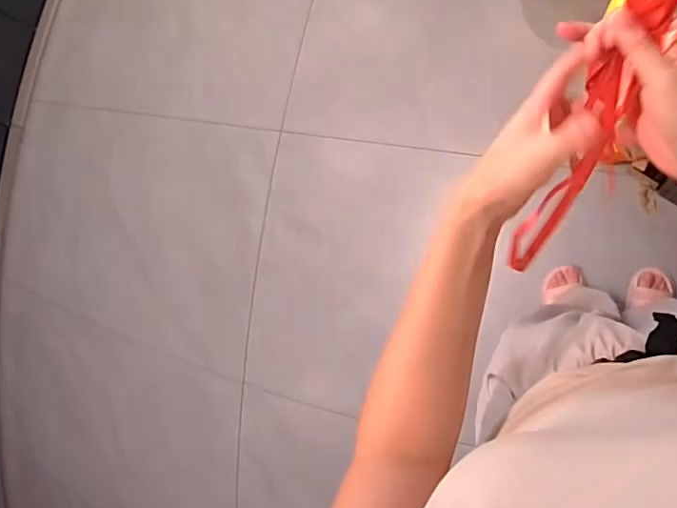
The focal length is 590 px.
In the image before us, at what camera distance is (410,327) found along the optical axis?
435 mm

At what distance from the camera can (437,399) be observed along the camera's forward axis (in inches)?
16.62

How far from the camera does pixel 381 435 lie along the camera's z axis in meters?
0.415

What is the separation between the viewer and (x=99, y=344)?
1.852 m

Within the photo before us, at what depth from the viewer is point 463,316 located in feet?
1.417

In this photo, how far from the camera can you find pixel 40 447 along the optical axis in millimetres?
1882

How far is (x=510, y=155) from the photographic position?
0.395m
